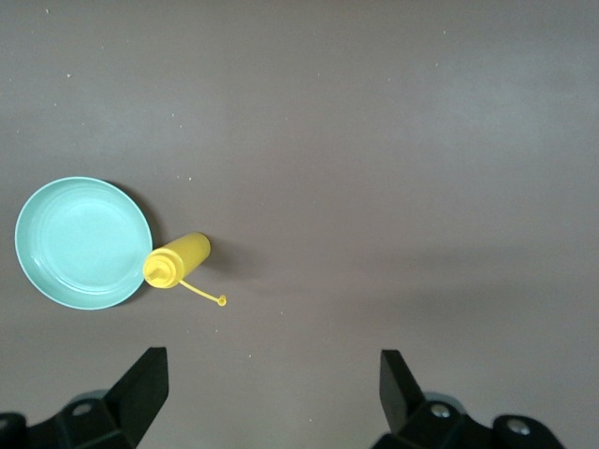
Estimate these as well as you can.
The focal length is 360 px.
Relative to the camera, is pixel column 282, row 48 farther off than pixel column 496, row 374? Answer yes or no.
No.
9 inches: is pixel column 107, row 405 farther than that from the camera? Answer yes or no.
No.
depth of pixel column 249, row 260
22 inches.
